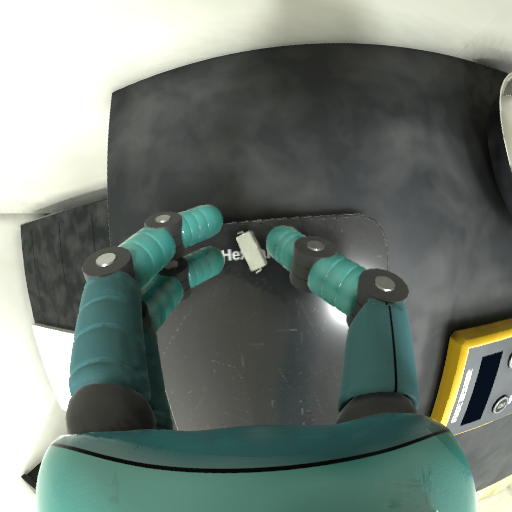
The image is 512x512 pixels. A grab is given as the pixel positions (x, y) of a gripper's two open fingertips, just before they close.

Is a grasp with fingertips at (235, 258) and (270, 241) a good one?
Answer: Yes

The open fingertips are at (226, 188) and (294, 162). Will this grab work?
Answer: No

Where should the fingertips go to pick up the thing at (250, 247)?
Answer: [[230, 262], [277, 239]]

